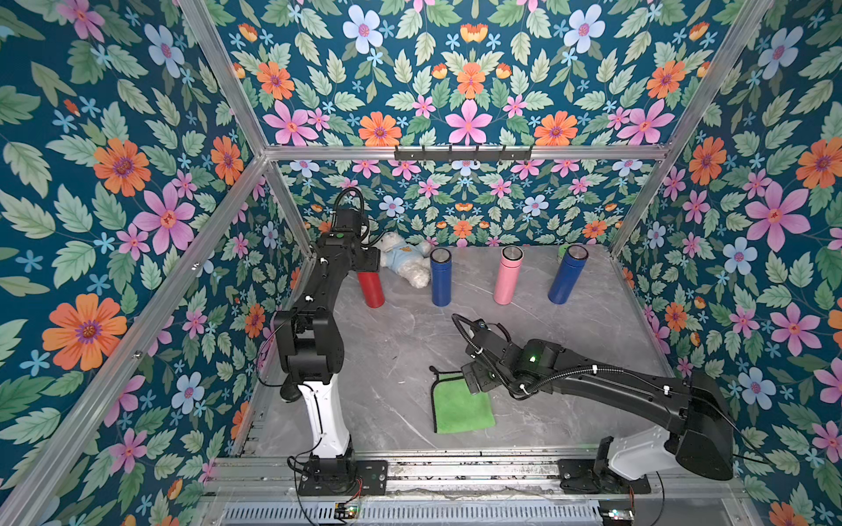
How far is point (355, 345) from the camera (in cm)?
97.9
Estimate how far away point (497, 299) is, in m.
1.07
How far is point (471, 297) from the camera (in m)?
1.08
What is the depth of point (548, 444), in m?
0.81
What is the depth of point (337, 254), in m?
0.65
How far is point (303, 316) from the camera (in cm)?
55.0
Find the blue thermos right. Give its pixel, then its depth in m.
(568, 273), 0.967 m
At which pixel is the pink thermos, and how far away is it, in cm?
(507, 275), 96.5 cm
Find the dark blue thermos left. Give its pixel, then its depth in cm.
(441, 266), 91.8 cm
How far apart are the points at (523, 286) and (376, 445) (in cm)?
67.3
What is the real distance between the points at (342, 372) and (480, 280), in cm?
53.7
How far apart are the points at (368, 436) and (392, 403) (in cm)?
10.0
